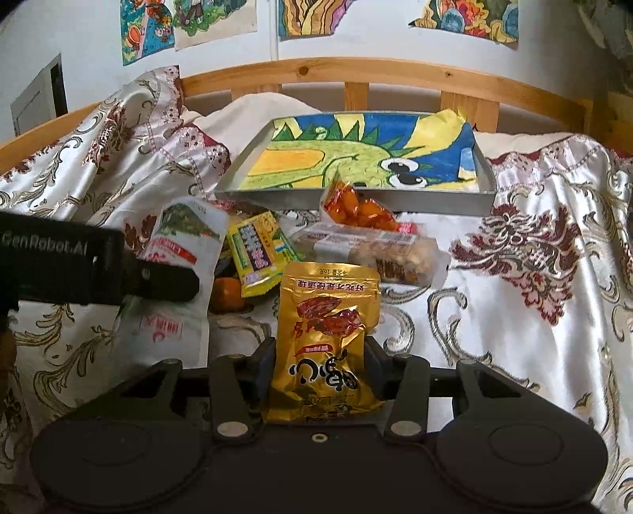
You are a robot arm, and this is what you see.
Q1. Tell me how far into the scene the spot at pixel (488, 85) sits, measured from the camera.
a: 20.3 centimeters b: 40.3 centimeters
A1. b

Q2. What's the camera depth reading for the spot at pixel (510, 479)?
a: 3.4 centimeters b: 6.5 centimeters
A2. a

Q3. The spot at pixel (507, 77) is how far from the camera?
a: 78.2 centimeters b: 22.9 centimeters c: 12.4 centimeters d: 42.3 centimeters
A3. d

